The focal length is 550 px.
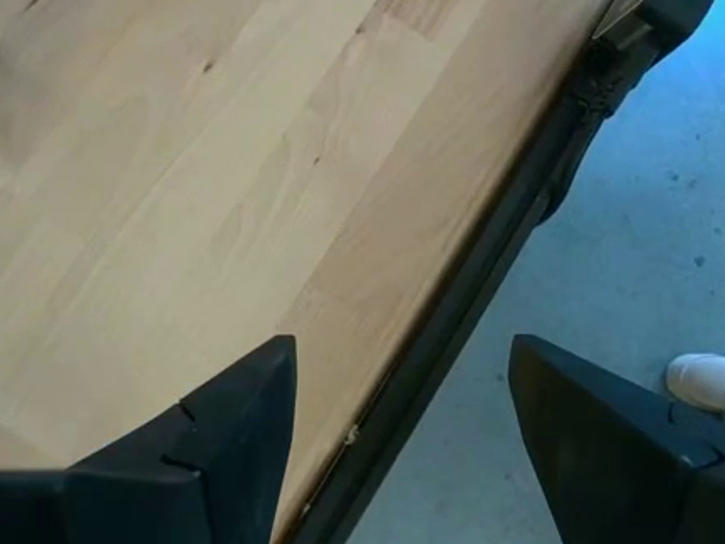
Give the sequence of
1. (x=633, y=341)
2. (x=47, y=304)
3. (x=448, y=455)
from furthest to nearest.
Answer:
(x=633, y=341) > (x=448, y=455) > (x=47, y=304)

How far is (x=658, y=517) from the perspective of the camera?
61 millimetres

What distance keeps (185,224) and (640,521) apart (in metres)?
0.225

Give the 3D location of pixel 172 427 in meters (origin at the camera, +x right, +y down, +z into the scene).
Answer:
(-0.024, 0.019, 0.067)

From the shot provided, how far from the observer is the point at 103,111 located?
0.830 ft

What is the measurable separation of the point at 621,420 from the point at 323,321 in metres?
0.190

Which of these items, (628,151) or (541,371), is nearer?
(541,371)

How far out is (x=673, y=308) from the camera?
3.646 feet

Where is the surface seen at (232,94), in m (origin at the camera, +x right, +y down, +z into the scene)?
(-0.063, -0.085, 0.258)

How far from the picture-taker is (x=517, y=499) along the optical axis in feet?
3.367

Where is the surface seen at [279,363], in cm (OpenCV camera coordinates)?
(-1.4, 1.5, 8.9)

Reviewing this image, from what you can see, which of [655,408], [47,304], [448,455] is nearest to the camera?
[655,408]

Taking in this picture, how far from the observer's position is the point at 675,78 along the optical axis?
1.166 meters

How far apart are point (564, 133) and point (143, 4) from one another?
0.704ft

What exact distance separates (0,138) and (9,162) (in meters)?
0.012

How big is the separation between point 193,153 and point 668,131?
1.182m

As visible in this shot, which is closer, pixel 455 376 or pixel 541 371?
pixel 541 371

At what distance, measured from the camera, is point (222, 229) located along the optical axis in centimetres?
25.2

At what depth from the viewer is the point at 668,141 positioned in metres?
1.151

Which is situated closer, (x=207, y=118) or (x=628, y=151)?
(x=207, y=118)

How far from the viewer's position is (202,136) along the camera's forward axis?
0.255 m

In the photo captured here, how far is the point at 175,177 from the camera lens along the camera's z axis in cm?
25.2

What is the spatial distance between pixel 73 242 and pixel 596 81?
0.850ft
